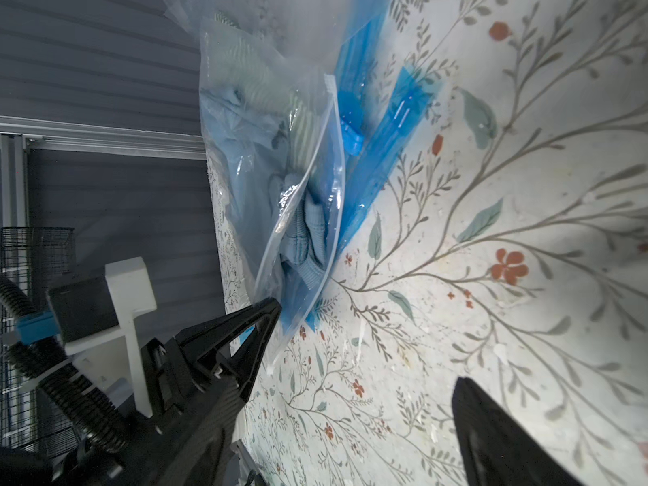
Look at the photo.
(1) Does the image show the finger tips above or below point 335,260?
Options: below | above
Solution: below
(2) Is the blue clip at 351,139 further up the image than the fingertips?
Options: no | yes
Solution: yes
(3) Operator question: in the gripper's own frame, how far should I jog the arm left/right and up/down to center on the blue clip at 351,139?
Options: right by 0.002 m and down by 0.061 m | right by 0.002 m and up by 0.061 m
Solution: right by 0.002 m and up by 0.061 m
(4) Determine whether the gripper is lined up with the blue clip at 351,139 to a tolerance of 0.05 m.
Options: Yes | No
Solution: No
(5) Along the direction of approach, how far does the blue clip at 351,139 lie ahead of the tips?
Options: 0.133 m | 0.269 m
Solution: 0.133 m
